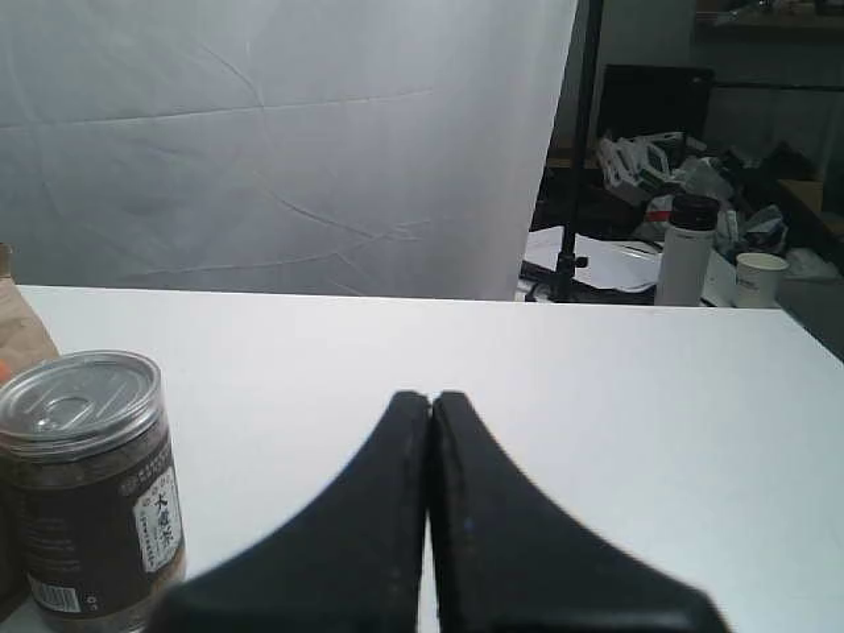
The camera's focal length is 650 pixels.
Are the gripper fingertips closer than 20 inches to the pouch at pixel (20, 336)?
yes

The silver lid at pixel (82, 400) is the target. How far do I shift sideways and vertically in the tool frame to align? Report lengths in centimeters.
15.3 to the left / 7.6 down

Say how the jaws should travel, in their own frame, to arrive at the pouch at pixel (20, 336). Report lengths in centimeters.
20.9 to the left / 6.9 down / 21.6 forward

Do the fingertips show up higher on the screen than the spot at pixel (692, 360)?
no

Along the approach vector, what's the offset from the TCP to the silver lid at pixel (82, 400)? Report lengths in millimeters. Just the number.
162

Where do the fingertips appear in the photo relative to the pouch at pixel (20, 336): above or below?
below

